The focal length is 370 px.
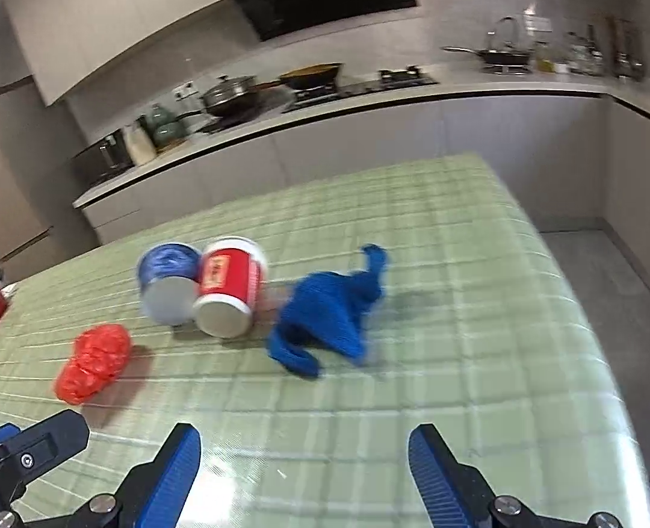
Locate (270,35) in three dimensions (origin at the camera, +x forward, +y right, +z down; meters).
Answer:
(1.706, -0.263, -1.251)

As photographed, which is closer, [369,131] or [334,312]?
[334,312]

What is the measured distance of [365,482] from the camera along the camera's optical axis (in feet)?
0.611

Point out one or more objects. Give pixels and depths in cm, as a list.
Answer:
- crumpled blue cloth (333, 310): 26.9 cm
- tipped red paper cup (230, 289): 30.7 cm
- tipped blue cup (167, 280): 32.9 cm
- crumpled red plastic bag (95, 361): 28.6 cm
- green checked table (480, 340): 25.2 cm

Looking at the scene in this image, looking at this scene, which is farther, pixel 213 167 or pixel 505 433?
pixel 213 167

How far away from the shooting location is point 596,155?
1.370 metres

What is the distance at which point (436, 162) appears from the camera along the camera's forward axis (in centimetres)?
54.4

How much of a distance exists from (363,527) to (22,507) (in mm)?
325

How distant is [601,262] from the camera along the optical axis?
1.408 m

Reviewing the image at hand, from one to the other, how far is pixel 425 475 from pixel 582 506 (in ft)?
0.467

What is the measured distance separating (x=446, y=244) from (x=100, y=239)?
7.388ft

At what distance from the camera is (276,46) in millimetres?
1782

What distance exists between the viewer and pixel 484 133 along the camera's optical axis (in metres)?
1.446

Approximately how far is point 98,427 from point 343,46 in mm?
2032

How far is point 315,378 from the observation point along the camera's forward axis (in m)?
0.262

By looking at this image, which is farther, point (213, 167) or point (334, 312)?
point (213, 167)

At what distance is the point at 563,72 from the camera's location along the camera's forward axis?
4.745ft

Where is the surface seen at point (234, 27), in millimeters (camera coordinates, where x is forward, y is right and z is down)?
(1720, -466, -1352)
